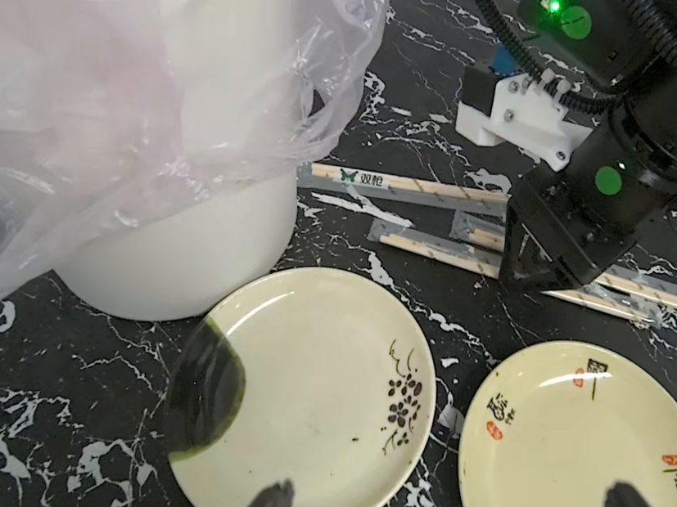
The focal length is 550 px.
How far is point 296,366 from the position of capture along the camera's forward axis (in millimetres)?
355

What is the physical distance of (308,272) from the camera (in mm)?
374

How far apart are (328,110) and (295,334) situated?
0.466 feet

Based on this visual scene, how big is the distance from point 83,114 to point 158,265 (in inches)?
4.97

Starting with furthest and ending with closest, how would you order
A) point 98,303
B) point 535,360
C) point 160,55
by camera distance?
1. point 98,303
2. point 535,360
3. point 160,55

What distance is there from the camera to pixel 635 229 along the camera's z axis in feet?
0.871

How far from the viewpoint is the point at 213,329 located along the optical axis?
1.181ft

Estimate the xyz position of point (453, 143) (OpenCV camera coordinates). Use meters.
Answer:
(0.100, -0.090, 0.461)

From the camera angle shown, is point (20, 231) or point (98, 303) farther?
point (98, 303)

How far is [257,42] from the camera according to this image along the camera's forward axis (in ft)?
0.758

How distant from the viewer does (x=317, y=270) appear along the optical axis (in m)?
0.375

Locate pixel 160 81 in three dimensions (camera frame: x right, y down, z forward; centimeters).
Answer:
(-6.1, -5.8, 20.9)

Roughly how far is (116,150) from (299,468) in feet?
0.618

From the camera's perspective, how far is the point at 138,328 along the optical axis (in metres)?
0.380

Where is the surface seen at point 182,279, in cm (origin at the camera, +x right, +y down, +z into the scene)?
(-8.3, 1.2, 33.9)

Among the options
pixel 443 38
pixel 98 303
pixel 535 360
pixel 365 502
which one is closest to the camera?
pixel 365 502

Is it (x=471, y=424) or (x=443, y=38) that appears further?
(x=443, y=38)

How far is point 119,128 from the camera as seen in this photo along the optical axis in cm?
21.5

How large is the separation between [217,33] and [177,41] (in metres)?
0.017

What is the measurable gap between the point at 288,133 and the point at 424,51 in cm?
30.6

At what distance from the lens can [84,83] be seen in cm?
20.0

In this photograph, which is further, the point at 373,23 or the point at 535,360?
the point at 535,360

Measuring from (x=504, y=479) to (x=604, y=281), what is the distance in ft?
0.517
